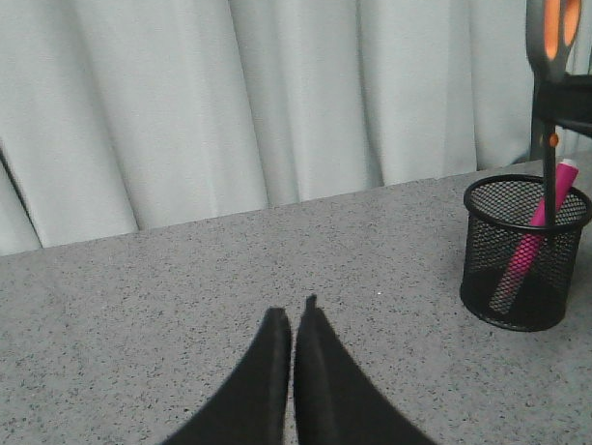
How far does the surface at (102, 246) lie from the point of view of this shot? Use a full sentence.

The photo places the surface at (102, 246) at a depth of 54.3 cm.

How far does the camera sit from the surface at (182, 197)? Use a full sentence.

The photo places the surface at (182, 197) at a depth of 58.2 cm.

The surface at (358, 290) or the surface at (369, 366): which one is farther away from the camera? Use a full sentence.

Between the surface at (358, 290) and the surface at (369, 366), the greater distance from the camera belongs to the surface at (358, 290).

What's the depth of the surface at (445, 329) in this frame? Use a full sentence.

Along the camera's viewing axis, the surface at (445, 329) is 38.9 cm out.

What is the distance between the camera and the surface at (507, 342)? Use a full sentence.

The z-distance from the camera to the surface at (507, 342) is 37.0 cm.

